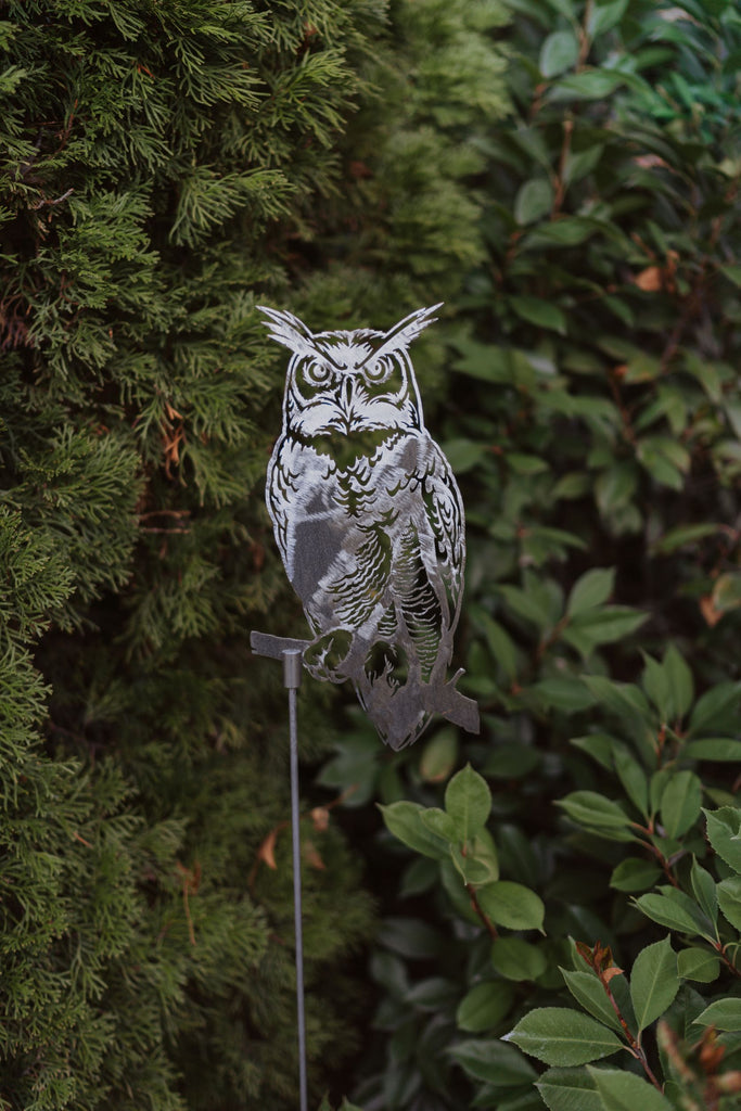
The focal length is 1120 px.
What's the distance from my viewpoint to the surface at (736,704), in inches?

35.5 inches

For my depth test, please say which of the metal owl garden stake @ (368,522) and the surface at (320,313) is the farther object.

the surface at (320,313)

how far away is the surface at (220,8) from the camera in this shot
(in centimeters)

71.2 centimeters

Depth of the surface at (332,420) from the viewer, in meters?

0.748 meters

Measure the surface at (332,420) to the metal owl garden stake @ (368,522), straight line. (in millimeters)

72 millimeters

